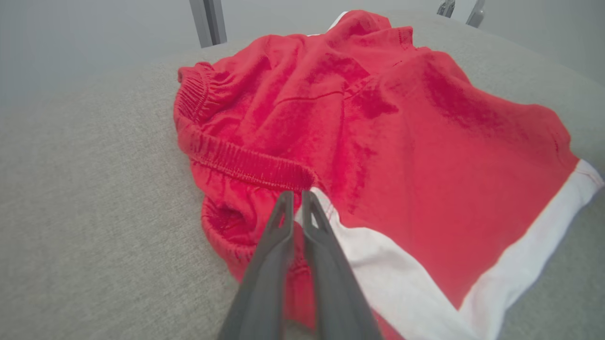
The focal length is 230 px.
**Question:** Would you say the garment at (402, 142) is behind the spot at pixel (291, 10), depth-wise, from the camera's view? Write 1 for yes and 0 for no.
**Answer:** 0

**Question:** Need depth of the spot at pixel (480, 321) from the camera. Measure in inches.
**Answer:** I'd estimate 4.0 in.

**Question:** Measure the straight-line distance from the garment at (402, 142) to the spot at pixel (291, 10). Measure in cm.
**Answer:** roughly 61.9 cm

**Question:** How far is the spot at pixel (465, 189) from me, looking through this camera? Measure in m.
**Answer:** It's about 0.152 m away.

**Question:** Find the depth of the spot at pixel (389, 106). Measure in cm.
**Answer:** It's 17.1 cm away.

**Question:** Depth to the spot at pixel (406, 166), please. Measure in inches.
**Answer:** It's about 5.9 in away.

